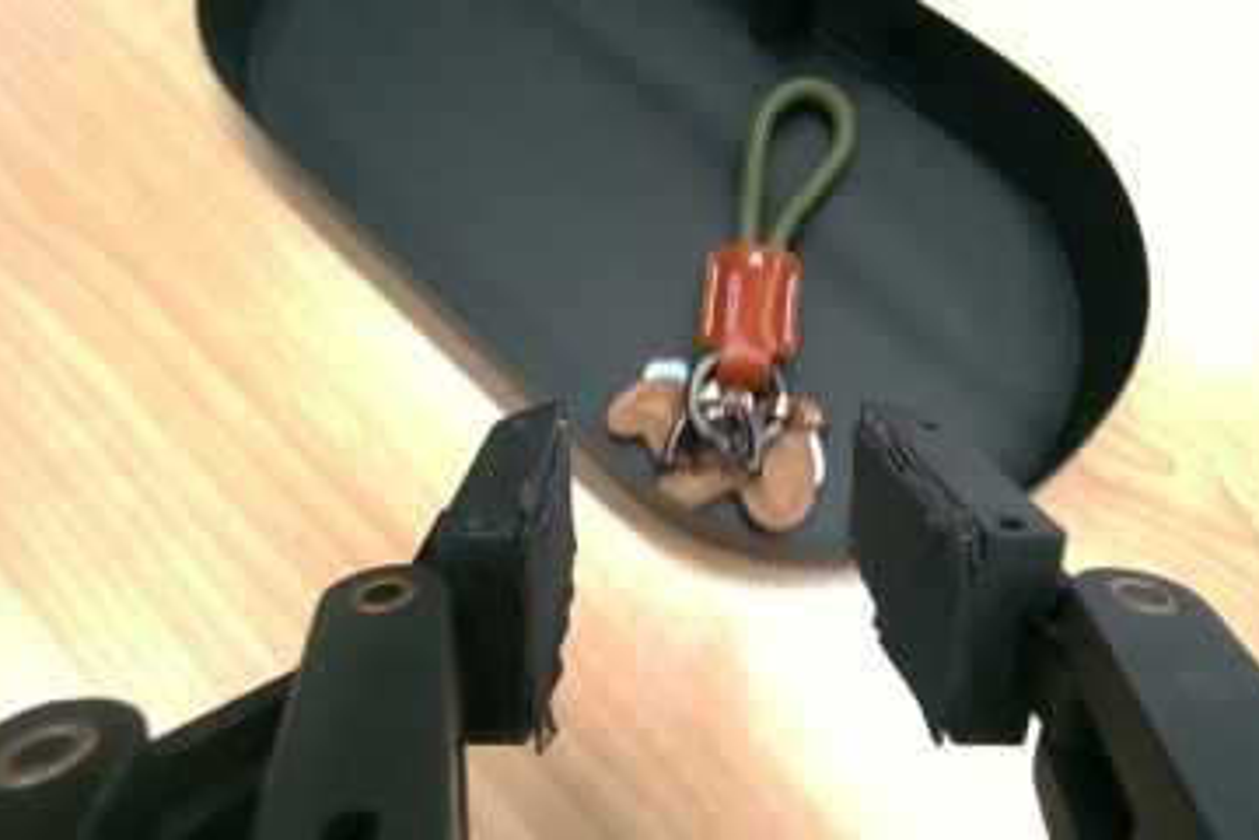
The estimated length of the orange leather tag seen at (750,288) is 3.9 centimeters.
